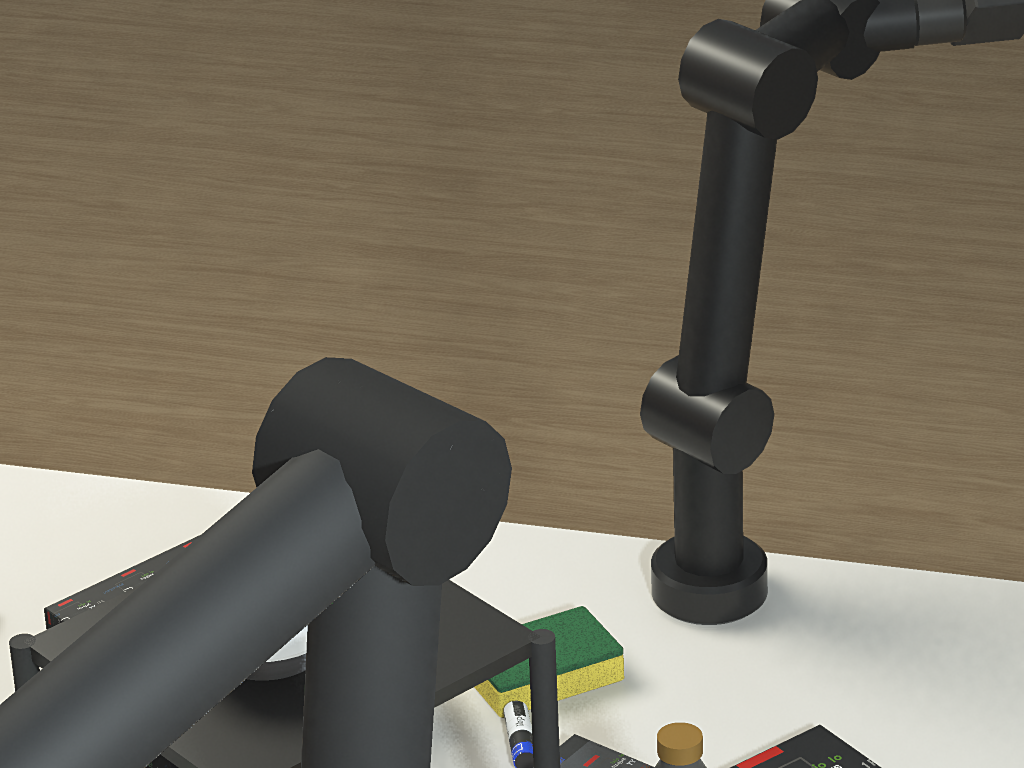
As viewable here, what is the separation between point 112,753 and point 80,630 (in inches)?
21.51

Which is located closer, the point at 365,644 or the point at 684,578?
the point at 365,644

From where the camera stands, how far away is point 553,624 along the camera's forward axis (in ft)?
9.312

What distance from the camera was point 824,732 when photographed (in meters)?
2.709

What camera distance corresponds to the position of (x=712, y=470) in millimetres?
2829

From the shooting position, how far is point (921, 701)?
278.4 cm

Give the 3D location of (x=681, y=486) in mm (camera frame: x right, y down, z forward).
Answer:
(129, 78, 2848)

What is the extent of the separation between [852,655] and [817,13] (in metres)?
0.497

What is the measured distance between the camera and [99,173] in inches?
213.46

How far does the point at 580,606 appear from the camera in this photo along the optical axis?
2858 millimetres

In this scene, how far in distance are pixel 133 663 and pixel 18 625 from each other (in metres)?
0.997

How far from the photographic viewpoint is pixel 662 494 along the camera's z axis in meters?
4.610

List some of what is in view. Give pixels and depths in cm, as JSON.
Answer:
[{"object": "battery", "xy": [519, 734], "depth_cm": 273.7}]

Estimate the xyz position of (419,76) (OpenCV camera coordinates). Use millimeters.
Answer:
(-140, -466, 5660)

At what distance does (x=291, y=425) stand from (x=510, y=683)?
30.05 inches

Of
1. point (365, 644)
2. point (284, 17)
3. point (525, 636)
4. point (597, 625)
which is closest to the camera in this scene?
point (365, 644)

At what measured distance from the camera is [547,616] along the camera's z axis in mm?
2848

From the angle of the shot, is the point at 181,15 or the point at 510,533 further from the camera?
the point at 181,15
